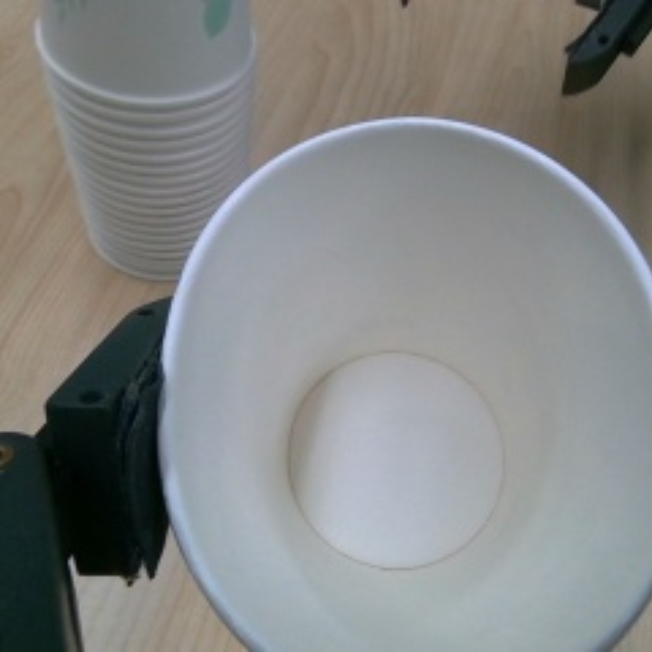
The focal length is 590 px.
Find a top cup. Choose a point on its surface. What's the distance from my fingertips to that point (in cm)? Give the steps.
Where the fingertips would meet: at (387, 365), depth: about 11.4 cm
Top cup: at (148, 47), depth: about 17.1 cm
Forward = object depth - fingertip depth = 17.1 - 11.4 = 5.7 cm
Right of the fingertips: about -6.5 cm
Down from the fingertips: about -8.9 cm
Distance = sqrt(forward^2 + right^2 + down^2) = sqrt(5.7^2 + (-6.5)^2 + (-8.9)^2) = 12.4 cm
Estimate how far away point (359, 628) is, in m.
0.08
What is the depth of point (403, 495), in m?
0.12
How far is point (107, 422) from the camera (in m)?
0.07
